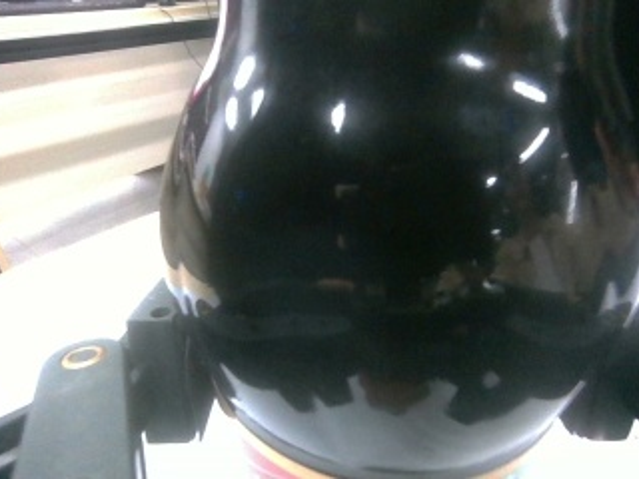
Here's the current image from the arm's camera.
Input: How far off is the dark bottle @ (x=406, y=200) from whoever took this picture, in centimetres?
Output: Approx. 5.1 centimetres
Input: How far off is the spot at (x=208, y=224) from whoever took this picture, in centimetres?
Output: Approx. 6.1 centimetres
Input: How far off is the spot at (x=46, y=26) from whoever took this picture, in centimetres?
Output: Approx. 96.2 centimetres
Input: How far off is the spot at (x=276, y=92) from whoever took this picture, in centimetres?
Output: Approx. 5.2 centimetres
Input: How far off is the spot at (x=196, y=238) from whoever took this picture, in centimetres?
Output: Approx. 6.3 centimetres
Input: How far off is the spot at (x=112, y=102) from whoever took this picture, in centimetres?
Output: Approx. 138.2 centimetres
